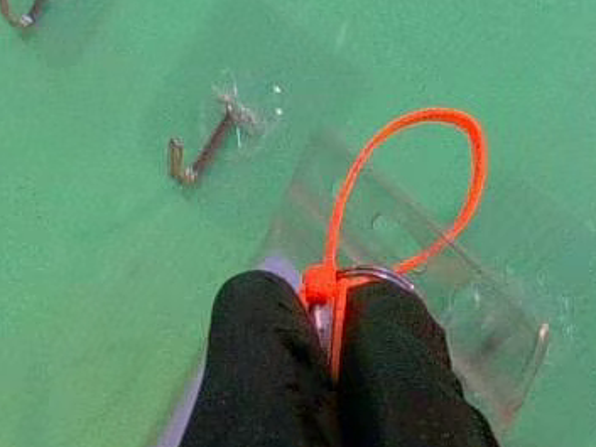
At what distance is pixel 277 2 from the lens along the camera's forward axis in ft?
0.559

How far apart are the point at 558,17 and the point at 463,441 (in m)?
0.106

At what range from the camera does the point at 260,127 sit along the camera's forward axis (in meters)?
0.170

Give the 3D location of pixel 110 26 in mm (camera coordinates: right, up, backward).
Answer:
(-53, 56, -193)

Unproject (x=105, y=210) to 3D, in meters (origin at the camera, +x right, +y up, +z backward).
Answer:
(-0.054, 0.004, -0.190)

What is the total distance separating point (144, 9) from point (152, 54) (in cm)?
1.4

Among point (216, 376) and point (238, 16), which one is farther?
point (238, 16)

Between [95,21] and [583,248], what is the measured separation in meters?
0.143

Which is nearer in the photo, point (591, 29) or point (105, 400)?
point (591, 29)

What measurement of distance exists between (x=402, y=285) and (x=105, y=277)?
0.113 metres

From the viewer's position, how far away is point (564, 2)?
142 mm

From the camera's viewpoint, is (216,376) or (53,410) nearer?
(216,376)

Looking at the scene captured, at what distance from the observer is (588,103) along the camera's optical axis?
138mm

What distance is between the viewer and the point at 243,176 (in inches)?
6.74

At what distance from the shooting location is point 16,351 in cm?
20.1

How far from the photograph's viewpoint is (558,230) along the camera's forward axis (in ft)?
0.452

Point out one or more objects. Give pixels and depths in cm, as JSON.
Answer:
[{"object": "keys", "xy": [336, 294], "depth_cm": 9.3}]

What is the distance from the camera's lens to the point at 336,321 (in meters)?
0.086
